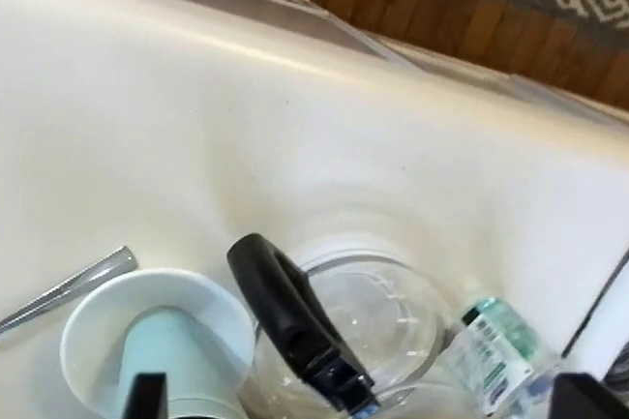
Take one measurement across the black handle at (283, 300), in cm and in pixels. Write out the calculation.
Real size ≈ 12.8 cm
Edges: (243, 237), (356, 417)
Size in pixels = √((356 - 243)² + (417 - 237)²) = 213 px
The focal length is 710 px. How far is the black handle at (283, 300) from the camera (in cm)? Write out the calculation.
Distance = focal length × real size / size in pixels = 710 × 12.8 / 213 = 42.7 cm
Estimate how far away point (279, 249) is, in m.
0.49
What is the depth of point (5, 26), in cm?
40.4
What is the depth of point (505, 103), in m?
0.50
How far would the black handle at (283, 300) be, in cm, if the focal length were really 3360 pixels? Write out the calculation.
Distance = focal length × real size / size in pixels = 3360 × 12.8 / 213 = 201.9 cm
